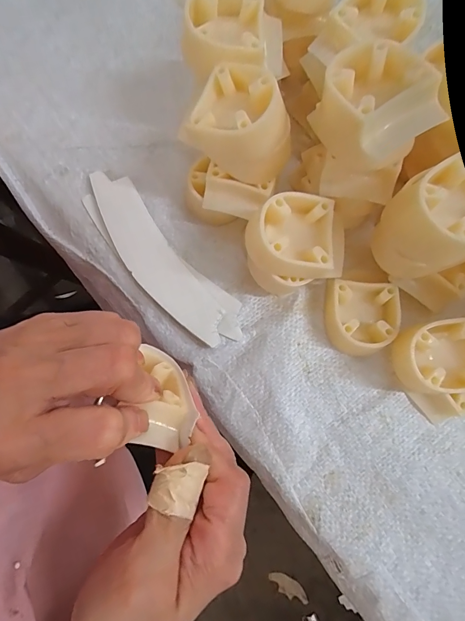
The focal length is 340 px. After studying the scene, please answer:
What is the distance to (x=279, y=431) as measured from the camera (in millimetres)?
236

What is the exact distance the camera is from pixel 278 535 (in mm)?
863

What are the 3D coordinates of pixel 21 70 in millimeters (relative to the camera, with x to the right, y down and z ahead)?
(-175, -199, 284)

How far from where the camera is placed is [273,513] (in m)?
0.880

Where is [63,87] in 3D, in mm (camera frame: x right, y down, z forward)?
(-138, -181, 278)

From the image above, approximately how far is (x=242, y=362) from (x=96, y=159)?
195mm

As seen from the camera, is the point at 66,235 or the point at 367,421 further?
the point at 66,235

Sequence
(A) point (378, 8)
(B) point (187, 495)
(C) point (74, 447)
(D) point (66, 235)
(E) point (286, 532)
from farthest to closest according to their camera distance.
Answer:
(E) point (286, 532) > (D) point (66, 235) > (A) point (378, 8) > (B) point (187, 495) > (C) point (74, 447)

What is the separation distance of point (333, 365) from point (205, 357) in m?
0.092

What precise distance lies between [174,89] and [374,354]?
261mm

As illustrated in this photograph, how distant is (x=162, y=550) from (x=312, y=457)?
0.127 metres

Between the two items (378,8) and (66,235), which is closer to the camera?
(378,8)

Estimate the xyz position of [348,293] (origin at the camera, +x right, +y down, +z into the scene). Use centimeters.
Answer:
(8.2, -1.2, 24.0)

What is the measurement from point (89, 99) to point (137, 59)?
0.056 meters

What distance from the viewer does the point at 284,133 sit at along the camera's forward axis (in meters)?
0.206

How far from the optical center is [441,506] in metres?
0.231

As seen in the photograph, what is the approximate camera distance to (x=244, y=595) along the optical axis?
0.861 m

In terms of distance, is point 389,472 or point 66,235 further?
point 66,235

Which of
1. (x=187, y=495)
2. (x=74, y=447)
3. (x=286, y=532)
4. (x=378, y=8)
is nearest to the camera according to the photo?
(x=74, y=447)

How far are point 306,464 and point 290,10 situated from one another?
306 mm

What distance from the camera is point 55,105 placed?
0.275 meters

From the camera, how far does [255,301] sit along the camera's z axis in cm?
25.4

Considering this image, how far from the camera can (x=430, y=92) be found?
0.559ft
